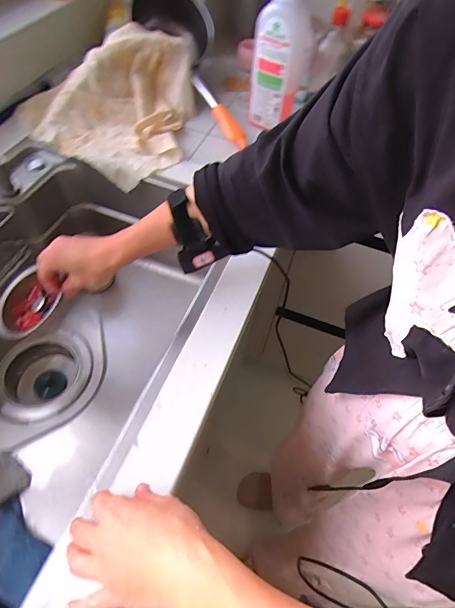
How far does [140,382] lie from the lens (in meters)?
0.710

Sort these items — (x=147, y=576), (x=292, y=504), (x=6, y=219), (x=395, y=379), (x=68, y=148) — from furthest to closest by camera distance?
(x=292, y=504) > (x=68, y=148) > (x=6, y=219) > (x=395, y=379) > (x=147, y=576)

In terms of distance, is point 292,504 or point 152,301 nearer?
point 152,301

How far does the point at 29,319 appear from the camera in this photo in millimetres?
547

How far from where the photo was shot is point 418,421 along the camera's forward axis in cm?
36.2

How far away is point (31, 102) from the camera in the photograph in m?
0.727

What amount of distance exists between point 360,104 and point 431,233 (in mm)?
112

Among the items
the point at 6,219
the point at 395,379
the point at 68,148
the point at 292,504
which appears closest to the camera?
the point at 395,379

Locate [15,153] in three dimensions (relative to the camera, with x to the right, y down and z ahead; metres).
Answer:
(-0.381, -0.269, 0.674)

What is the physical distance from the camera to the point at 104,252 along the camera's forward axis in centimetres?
45.8

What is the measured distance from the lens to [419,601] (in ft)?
1.436

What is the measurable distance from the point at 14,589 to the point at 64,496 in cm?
14.5

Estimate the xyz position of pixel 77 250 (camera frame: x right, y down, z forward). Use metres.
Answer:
(-0.187, -0.067, 0.465)

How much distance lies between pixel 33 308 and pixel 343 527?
1.818 ft

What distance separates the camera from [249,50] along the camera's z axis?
2.856ft

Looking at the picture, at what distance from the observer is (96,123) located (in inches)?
27.89

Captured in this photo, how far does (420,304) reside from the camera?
0.901 ft

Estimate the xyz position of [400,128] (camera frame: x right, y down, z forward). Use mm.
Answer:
(120, -122, 261)

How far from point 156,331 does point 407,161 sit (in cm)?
58.3

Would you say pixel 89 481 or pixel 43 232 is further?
pixel 43 232

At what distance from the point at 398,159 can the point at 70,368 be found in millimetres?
684

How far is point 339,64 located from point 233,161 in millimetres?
552

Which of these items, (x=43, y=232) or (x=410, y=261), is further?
(x=43, y=232)
